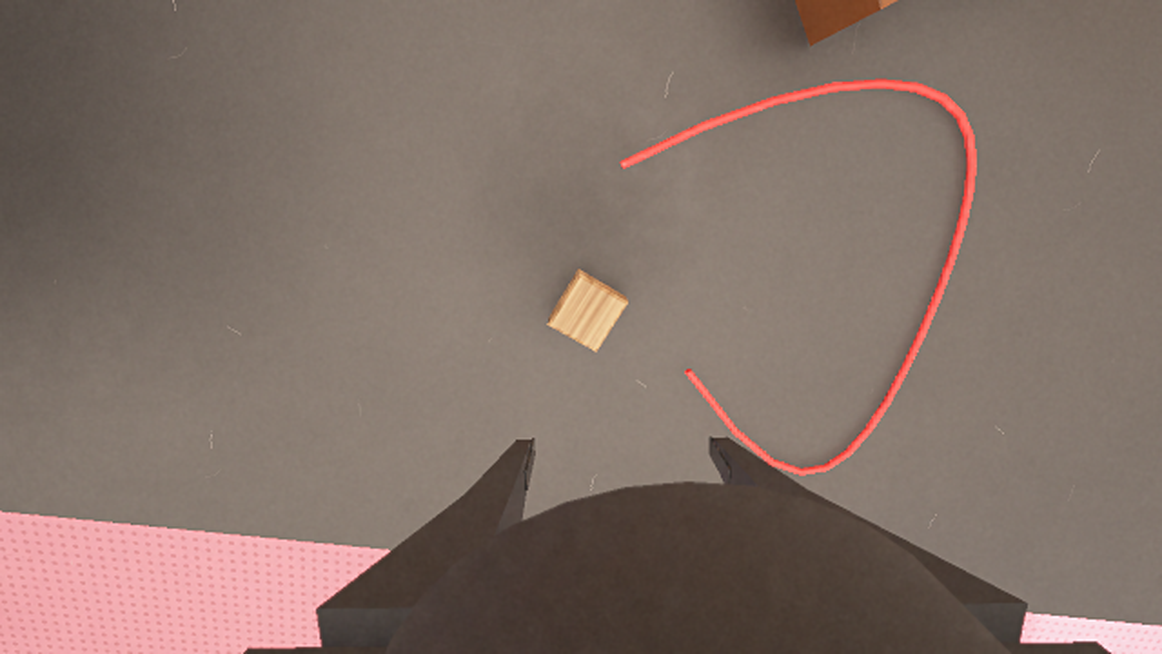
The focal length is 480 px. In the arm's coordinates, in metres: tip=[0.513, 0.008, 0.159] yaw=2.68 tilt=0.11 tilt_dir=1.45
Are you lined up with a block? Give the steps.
Block: at (587, 311)
Going straight down, the gripper lands at: (597, 331)
Gap right in the picture ≈ -0.005 m
Gap up in the picture ≈ 0.010 m
Picture right, in the arm's axes = (cos(yaw), sin(yaw)) = (cos(2.68), sin(2.68)) = (-0.895, 0.445)
Picture up, in the arm's axes = (-sin(yaw), cos(yaw)) = (-0.445, -0.895)
Move = gap right × picture right + gap up × picture up = -0.005 × (-0.895, 0.445) + 0.010 × (-0.445, -0.895) = (0.000, -0.011) m
New position = tip + move = (0.513, 0.008) + (0.000, -0.011) = (0.513, -0.003) m
Length of the move = √(0.000² + (-0.011)²) = 0.011 m
Lined up (within 0.02 m)? 0.011 < 0.02, so yes
